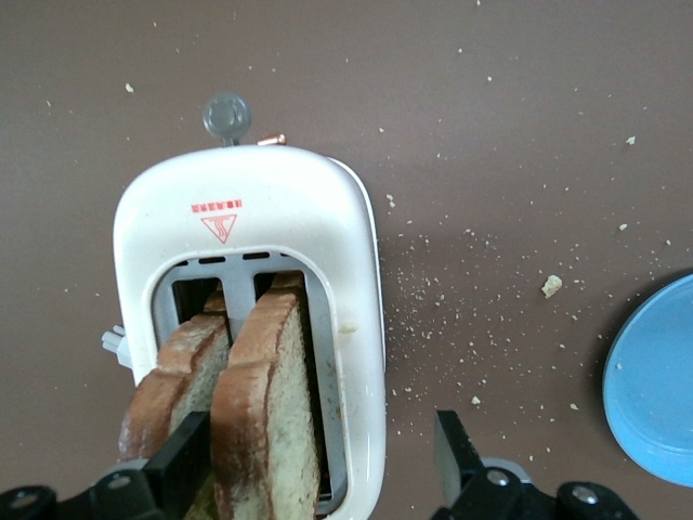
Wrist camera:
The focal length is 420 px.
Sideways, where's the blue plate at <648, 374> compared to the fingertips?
26.9 cm right
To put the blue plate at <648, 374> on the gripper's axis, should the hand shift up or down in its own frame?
down
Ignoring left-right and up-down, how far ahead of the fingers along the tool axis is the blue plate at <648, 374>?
19.4 cm
